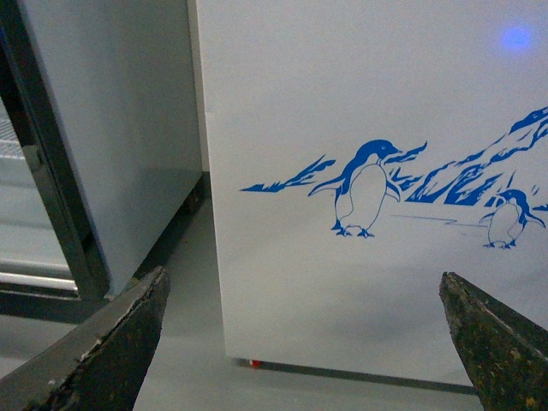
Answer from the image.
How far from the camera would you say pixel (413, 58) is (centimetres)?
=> About 30 centimetres from the camera.
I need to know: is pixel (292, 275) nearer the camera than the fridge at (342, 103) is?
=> Nope
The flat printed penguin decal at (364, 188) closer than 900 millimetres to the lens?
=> Yep
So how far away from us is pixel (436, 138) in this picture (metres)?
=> Pixel (436, 138) sits about 0.34 metres away.
